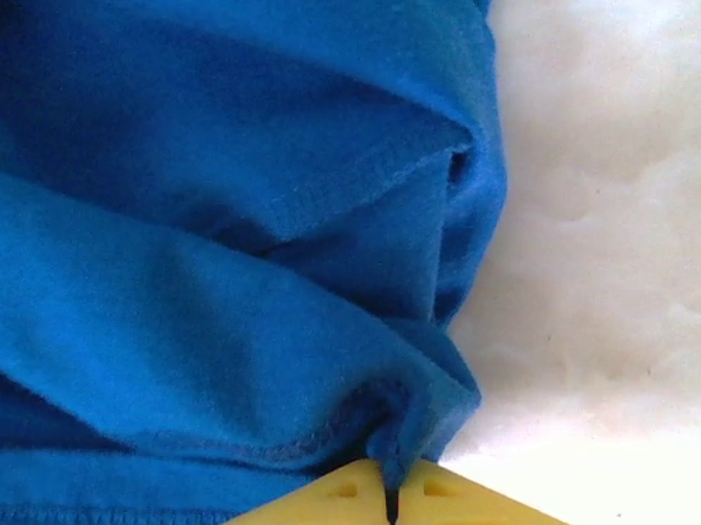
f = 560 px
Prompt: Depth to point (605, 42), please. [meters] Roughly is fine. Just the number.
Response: 0.11

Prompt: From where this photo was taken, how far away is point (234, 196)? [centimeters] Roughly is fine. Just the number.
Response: 10

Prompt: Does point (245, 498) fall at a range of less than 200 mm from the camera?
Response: yep

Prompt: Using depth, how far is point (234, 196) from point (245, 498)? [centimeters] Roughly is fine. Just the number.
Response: 6

